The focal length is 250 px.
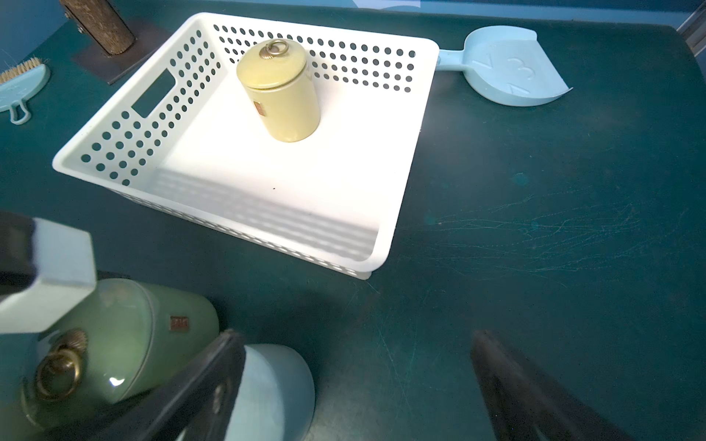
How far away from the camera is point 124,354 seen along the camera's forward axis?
0.518 feet

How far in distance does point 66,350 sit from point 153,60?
306 mm

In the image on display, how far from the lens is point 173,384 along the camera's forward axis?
0.214ft

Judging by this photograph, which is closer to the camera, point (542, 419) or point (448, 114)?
point (542, 419)

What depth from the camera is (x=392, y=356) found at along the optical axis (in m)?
0.230

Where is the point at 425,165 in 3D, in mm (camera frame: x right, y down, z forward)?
(93, -54, 314)

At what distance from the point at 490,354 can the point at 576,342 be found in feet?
0.715

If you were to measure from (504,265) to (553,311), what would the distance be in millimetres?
55

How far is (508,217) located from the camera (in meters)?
0.279

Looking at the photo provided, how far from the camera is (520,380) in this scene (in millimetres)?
72

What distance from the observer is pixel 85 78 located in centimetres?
43.5

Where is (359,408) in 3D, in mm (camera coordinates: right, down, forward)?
(6, 160, 214)

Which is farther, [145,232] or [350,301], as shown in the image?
[145,232]

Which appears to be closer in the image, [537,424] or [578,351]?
[537,424]

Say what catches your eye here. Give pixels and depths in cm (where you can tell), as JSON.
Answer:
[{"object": "white perforated basket", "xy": [414, 153]}, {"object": "yellow tea canister", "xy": [280, 91], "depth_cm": 27.1}, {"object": "pale blue canister", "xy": [267, 385], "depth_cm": 14.9}, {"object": "green canister", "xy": [125, 339], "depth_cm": 16.1}]

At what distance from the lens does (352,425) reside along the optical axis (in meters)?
0.209

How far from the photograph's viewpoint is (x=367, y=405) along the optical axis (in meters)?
0.215

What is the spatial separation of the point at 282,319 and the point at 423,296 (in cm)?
14.3
